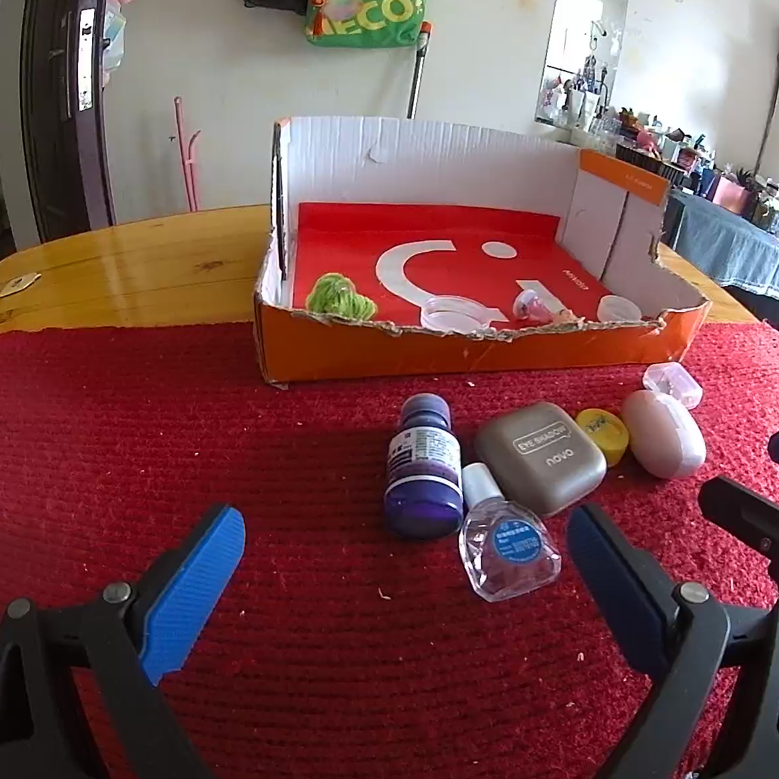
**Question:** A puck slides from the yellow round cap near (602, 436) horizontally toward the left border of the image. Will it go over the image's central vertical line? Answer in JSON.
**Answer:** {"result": "yes"}

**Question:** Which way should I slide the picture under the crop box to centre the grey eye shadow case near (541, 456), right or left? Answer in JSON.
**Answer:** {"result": "left"}

